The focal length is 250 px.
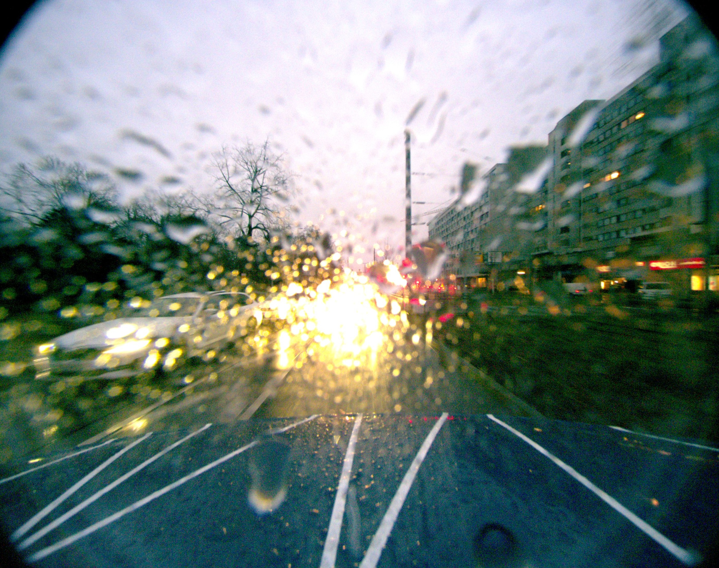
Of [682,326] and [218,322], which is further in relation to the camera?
[682,326]

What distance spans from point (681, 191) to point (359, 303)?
163 ft

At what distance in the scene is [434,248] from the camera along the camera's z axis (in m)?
44.5

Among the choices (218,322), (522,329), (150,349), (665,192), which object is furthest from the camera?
(665,192)

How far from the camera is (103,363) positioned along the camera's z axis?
3.99m

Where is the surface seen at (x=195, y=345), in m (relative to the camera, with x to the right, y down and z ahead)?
(-3.46, 1.24, 5.30)

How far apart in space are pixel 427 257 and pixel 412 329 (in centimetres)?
4854

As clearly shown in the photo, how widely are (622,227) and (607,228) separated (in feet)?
9.39

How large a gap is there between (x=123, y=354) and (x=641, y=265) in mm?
47571

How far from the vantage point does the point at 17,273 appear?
18936 millimetres

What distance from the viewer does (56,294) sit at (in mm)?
18344

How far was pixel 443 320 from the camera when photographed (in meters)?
11.4

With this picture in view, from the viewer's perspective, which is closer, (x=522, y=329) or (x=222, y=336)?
(x=222, y=336)

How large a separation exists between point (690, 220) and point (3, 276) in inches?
2842

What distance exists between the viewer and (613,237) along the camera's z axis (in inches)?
1859

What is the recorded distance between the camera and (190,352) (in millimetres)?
5122

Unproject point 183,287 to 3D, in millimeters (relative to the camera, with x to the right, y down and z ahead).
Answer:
(-41939, 210, 59622)

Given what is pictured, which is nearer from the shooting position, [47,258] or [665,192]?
[47,258]

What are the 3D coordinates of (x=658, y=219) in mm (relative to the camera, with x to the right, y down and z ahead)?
(46693, -10581, 39681)

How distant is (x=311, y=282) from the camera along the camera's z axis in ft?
146

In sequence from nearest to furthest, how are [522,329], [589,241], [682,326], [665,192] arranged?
[522,329], [682,326], [665,192], [589,241]

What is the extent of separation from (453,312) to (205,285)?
230 ft

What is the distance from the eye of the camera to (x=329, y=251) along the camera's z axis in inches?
1993
